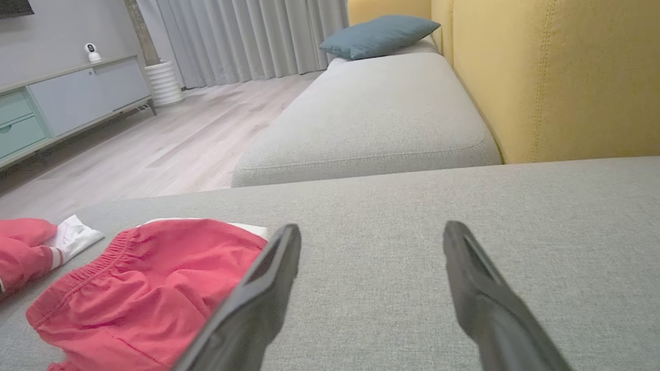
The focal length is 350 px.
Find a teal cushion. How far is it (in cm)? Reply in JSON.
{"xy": [371, 39], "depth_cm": 163.7}
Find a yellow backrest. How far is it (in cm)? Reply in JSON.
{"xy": [589, 37], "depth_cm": 48.8}
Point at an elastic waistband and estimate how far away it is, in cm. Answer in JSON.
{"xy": [51, 300], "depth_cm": 25.8}
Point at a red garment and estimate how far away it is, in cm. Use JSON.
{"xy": [122, 313], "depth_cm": 25.7}
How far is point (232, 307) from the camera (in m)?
0.077
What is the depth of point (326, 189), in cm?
49.3
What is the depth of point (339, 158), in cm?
69.3
